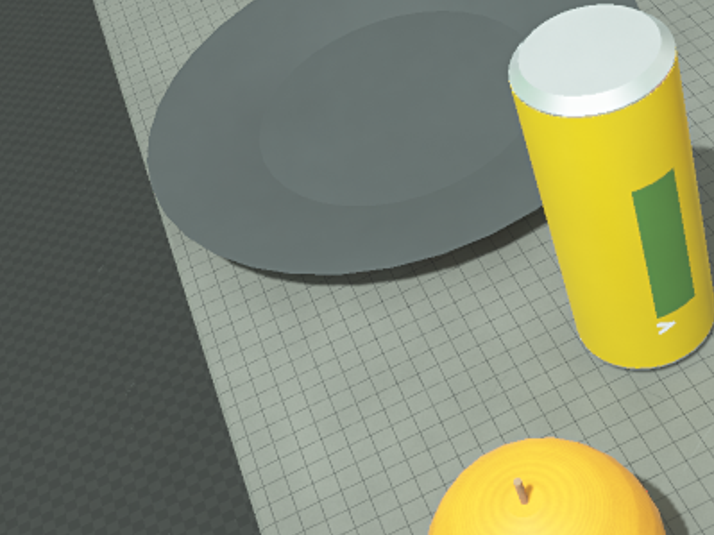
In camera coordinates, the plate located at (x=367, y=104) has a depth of 61.3 cm.
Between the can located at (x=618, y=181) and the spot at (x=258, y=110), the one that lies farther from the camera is the spot at (x=258, y=110).
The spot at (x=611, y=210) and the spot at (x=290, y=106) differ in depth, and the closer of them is the spot at (x=611, y=210).
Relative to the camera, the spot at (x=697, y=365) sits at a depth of 45.8 cm.
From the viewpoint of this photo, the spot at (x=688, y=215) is 41.6 cm away.
